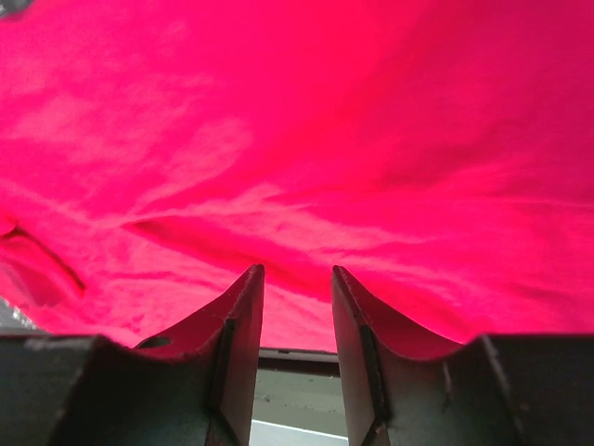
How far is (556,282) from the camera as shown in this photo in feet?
0.564

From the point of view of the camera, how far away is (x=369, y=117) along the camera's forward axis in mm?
147

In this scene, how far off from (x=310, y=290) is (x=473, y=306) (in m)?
0.093

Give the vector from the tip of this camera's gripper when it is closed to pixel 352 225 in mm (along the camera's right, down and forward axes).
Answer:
(28, -20, 40)

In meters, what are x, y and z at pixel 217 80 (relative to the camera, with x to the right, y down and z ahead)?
(-0.036, -0.064, 0.157)

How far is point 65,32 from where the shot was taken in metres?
0.166

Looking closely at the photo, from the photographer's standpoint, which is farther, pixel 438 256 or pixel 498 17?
pixel 438 256

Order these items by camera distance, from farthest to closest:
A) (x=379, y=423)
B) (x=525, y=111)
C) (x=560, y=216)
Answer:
(x=560, y=216), (x=525, y=111), (x=379, y=423)

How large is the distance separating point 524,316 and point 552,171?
0.298 feet

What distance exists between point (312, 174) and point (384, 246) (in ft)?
0.183

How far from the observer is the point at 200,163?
7.56 inches

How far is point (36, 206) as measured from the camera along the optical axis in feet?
0.922

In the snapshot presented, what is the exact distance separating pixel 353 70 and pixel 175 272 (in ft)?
0.678

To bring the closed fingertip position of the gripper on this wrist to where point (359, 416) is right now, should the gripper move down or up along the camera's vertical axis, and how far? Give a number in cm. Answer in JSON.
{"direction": "down", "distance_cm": 2.6}

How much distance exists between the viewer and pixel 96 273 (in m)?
0.327

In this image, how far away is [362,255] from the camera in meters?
0.202

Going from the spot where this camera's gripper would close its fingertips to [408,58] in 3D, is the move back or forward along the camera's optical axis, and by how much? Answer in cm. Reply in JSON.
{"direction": "back", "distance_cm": 2.1}

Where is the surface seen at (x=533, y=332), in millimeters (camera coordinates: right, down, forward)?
(128, 58, 197)

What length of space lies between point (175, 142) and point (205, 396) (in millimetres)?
154

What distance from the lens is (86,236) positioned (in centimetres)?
28.7

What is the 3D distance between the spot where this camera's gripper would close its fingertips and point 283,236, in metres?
0.066

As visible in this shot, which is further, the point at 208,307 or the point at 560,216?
the point at 560,216

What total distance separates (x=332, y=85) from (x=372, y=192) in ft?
0.173

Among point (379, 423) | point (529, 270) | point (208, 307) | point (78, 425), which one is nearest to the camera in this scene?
point (78, 425)

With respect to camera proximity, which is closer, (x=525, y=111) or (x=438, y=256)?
(x=525, y=111)

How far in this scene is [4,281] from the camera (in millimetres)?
408

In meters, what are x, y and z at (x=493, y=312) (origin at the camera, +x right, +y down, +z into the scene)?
(0.106, 0.047, 0.198)
